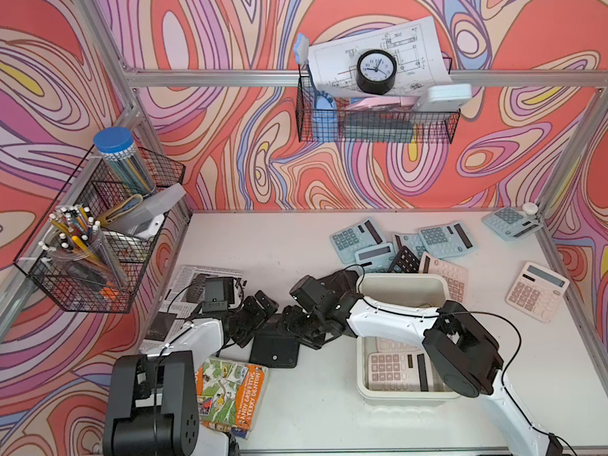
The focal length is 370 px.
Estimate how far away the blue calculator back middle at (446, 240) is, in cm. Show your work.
Opposite edges: (424, 245), (469, 234)
True size ≈ 14.6 cm
Size in pixels = √((469 − 424)² + (245 − 234)²) = 46 px
Depth = focal length × true size ÷ size in pixels = 370 × 14.6 ÷ 46 = 117.4 cm
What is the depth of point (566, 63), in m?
0.908
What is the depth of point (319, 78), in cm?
85.3
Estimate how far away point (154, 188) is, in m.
0.812
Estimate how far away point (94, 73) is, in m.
0.826
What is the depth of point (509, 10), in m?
0.821
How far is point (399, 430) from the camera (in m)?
0.821
